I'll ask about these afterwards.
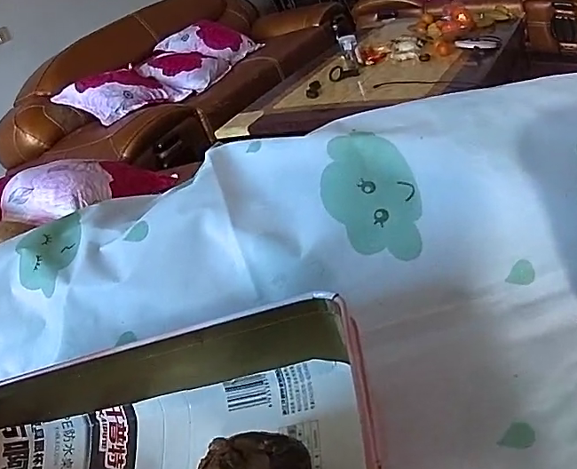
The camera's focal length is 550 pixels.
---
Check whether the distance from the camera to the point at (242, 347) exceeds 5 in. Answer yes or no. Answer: yes
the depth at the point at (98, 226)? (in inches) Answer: I'd estimate 11.2 in.
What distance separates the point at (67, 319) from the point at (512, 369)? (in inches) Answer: It comes to 8.3 in.
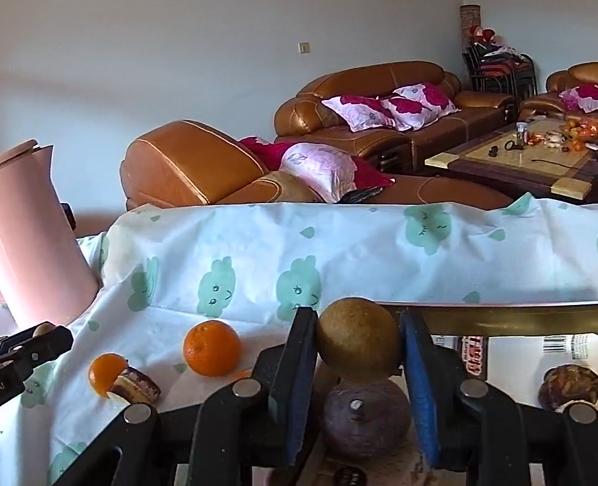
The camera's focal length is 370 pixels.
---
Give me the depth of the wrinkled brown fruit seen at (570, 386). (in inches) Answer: The wrinkled brown fruit seen at (570, 386) sits about 6.2 in away.
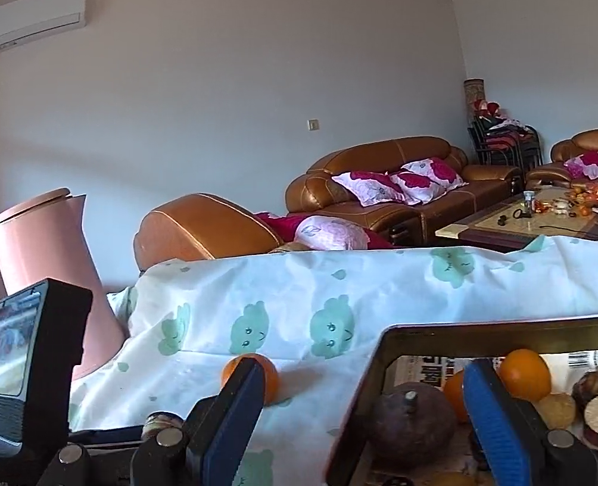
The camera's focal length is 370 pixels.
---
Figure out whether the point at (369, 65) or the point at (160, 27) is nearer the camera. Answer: The point at (160, 27) is the nearer one.
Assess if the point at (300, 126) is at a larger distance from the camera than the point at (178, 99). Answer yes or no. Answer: yes
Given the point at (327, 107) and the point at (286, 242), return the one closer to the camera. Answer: The point at (286, 242), by the look of it.
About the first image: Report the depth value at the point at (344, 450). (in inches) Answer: That's 7.1 in.
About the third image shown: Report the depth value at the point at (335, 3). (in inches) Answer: Roughly 115.6 in from the viewpoint.
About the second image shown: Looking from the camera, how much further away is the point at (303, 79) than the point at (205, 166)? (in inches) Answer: It's 59.9 in deeper.
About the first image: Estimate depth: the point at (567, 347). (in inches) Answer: 7.7 in.
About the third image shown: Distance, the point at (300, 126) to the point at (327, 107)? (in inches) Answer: The distance is about 13.3 in.
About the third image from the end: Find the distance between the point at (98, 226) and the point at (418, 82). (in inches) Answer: That's roughly 56.8 in.
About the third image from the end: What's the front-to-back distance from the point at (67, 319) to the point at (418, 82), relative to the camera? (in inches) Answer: Roughly 51.1 in.
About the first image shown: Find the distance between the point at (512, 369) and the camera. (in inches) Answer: 7.6 in from the camera.
